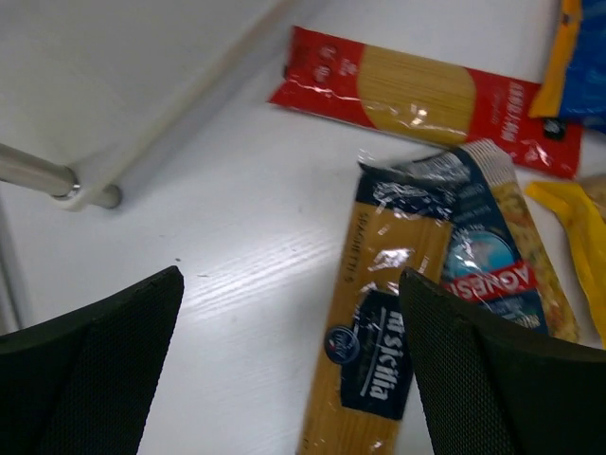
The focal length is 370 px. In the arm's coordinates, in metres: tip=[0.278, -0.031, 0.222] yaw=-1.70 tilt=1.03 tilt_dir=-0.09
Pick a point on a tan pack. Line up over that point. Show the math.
Tan pack: at (379, 313)
Spot straight below the gripper: (311, 280)
Error right in the image ≈ 0.056 m
Error up in the image ≈ -0.027 m
Image right, in the arm's axes = (cos(yaw), sin(yaw)) = (cos(-1.70), sin(-1.70)) = (-0.129, -0.992)
Image up, in the arm's axes = (-sin(yaw), cos(yaw)) = (0.992, -0.129)
Move = error right × image right + error up × image up = 0.056 × (-0.129, -0.992) + (-0.027) × (0.992, -0.129) = (-0.034, -0.052) m
New position = tip + move = (0.278, -0.031) + (-0.034, -0.052) = (0.244, -0.083) m
Length of the move = √((-0.034)² + (-0.052)²) = 0.062 m
Lined up already (within 0.02 m)? 0.062 ≥ 0.02, so no
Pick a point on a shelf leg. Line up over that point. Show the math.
Shelf leg: at (39, 175)
Spot straight below the gripper: (311, 280)
Error right in the image ≈ -0.200 m
Error up in the image ≈ 0.075 m
Image right, in the arm's axes = (cos(yaw), sin(yaw)) = (cos(-1.70), sin(-1.70)) = (-0.129, -0.992)
Image up, in the arm's axes = (-sin(yaw), cos(yaw)) = (0.992, -0.129)
Move = error right × image right + error up × image up = -0.200 × (-0.129, -0.992) + 0.075 × (0.992, -0.129) = (0.100, 0.189) m
New position = tip + move = (0.278, -0.031) + (0.100, 0.189) = (0.378, 0.158) m
Length of the move = √(0.100² + 0.189²) = 0.214 m
Lined up already (within 0.02 m)? 0.214 ≥ 0.02, so no
